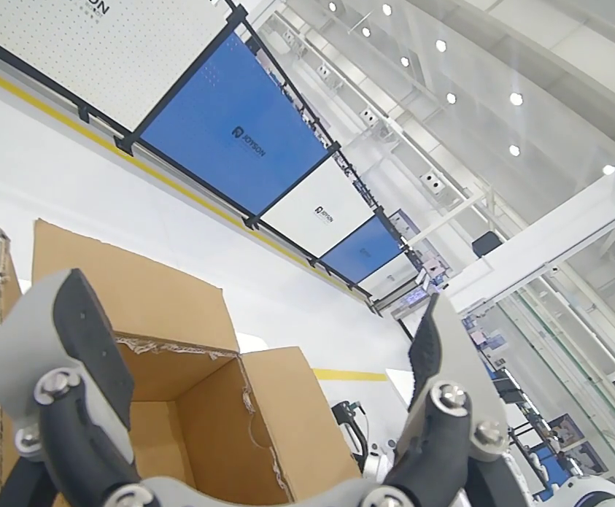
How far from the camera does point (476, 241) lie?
7.56m

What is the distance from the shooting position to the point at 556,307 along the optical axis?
8178 mm

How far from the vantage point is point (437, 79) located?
27.100 feet

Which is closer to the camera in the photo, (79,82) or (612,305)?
(79,82)

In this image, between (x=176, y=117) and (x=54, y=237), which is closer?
(x=54, y=237)

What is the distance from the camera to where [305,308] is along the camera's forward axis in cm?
358.5

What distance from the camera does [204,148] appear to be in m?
2.70

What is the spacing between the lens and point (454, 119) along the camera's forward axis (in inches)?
339.08

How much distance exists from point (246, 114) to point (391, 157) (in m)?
5.90

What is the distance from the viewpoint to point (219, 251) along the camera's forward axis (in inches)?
105.13

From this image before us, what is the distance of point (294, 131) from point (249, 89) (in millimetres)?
575

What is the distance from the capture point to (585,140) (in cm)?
744.1

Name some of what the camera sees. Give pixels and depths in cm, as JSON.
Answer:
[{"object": "box", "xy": [191, 405], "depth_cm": 51.9}]

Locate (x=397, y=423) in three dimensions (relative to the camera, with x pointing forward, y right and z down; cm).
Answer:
(356.7, 92.2, 174.1)

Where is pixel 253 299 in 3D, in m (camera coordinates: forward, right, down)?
(2.653, -0.409, 0.353)

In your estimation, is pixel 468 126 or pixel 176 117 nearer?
pixel 176 117

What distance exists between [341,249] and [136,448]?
4.50 m

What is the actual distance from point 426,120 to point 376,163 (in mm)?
1790
